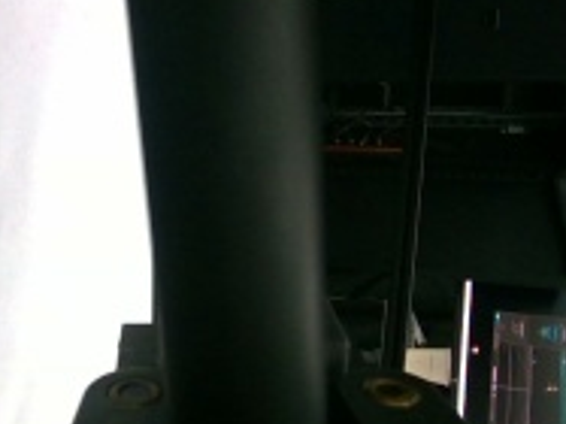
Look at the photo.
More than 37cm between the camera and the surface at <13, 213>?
No.
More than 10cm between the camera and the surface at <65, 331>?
Yes.
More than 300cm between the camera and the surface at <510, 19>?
No.
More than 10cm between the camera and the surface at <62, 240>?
Yes.
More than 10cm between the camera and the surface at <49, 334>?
Yes.
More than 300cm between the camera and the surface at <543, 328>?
No.
